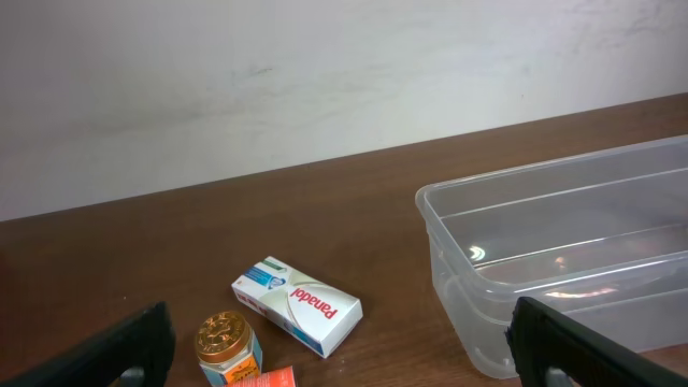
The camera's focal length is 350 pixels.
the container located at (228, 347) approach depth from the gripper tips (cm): 9.8
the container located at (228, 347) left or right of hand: left
